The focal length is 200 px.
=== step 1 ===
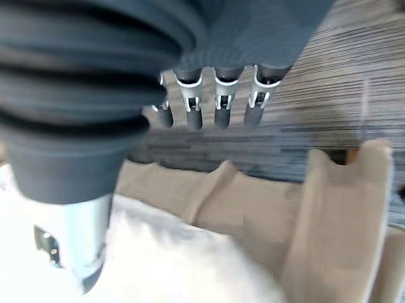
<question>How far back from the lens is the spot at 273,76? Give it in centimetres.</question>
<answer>10.1 cm</answer>
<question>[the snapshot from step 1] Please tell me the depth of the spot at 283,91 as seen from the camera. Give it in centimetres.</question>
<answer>63.8 cm</answer>
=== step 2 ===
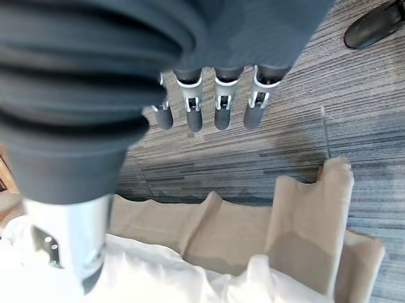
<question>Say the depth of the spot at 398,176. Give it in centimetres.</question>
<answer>56.9 cm</answer>
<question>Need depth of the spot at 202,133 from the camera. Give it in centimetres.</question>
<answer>85.4 cm</answer>
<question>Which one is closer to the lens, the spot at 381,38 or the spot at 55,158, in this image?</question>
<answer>the spot at 55,158</answer>
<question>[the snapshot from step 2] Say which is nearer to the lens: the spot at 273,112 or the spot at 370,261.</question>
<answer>the spot at 370,261</answer>
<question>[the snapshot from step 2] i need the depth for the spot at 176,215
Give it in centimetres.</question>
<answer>60.6 cm</answer>
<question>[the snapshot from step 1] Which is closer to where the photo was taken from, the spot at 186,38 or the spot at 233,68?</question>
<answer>the spot at 186,38</answer>
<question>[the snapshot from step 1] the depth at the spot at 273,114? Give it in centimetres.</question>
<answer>68.4 cm</answer>
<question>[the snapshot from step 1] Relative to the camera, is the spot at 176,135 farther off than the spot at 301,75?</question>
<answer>yes</answer>
